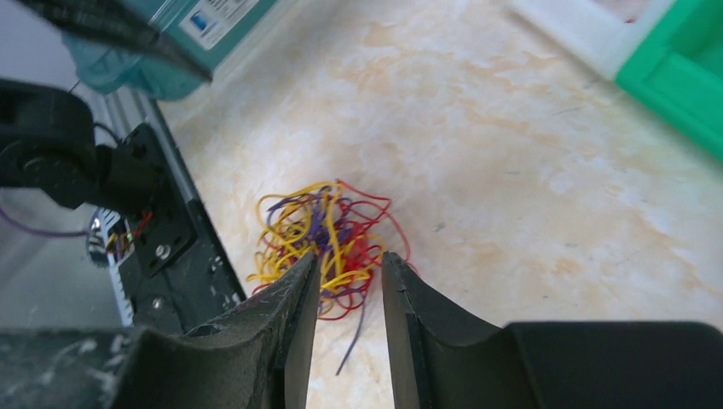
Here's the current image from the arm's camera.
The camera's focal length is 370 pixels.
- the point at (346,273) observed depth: 26.6 centimeters
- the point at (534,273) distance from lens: 23.6 centimeters
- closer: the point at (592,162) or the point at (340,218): The point at (592,162)
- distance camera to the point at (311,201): 28.6 centimeters
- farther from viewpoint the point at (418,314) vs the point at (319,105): The point at (319,105)
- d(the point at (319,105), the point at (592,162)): 23.5 centimeters
